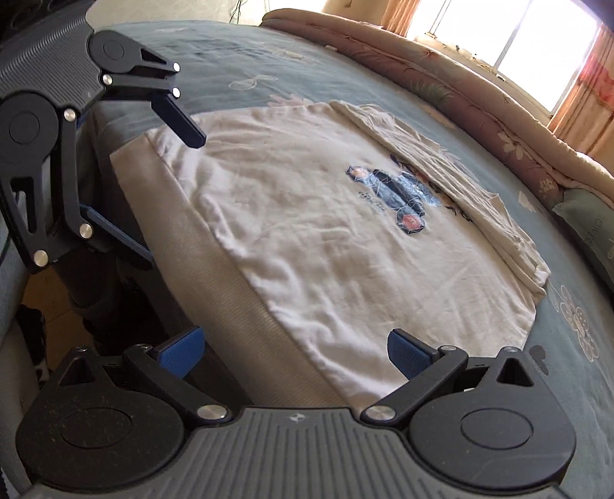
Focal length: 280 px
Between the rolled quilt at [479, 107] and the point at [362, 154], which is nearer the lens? point at [362, 154]
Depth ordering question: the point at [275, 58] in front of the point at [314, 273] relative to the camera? No.
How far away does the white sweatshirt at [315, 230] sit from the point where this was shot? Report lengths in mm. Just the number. 222
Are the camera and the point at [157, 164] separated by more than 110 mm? Yes.
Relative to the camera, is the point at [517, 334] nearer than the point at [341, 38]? Yes.
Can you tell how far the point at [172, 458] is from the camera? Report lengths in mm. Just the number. 41
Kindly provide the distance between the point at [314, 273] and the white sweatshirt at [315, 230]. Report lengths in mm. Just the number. 40
